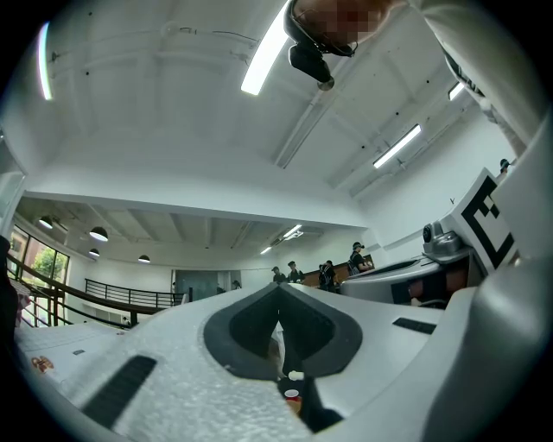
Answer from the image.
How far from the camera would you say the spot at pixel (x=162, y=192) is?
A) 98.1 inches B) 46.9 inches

B

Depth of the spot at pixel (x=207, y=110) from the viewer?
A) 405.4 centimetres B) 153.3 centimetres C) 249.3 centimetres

B

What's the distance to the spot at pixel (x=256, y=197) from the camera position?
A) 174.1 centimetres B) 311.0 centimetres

A

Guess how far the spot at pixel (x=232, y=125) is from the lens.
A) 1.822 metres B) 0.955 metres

A

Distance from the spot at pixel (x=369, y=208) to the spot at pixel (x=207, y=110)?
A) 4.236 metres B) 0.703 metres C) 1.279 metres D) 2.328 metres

A

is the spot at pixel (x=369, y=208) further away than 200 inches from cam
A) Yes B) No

B

